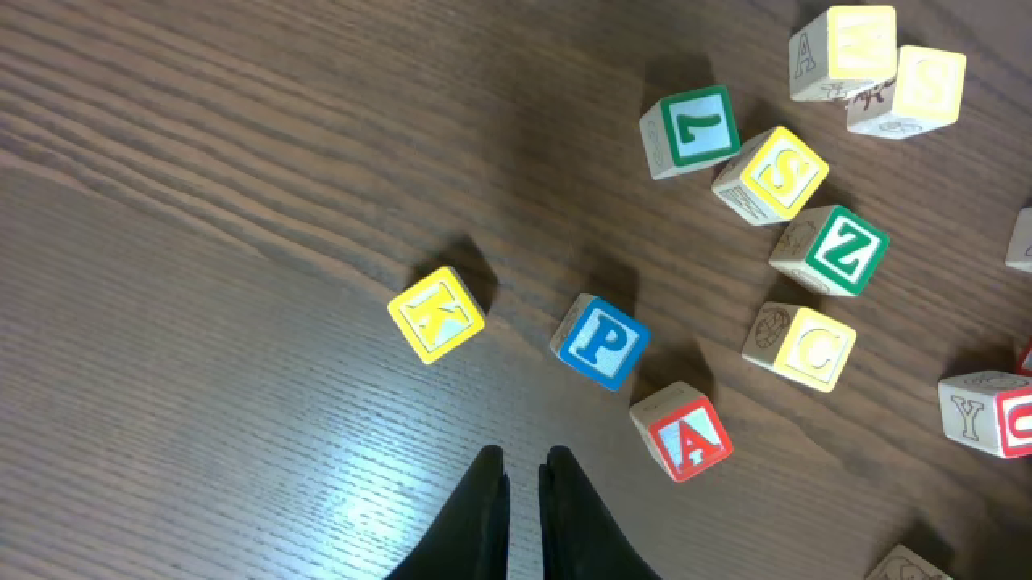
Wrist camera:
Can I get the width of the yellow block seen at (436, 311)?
3.1 cm
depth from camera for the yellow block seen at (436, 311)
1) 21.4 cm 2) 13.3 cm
1)
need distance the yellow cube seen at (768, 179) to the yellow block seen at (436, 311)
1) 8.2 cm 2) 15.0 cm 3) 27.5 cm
2)
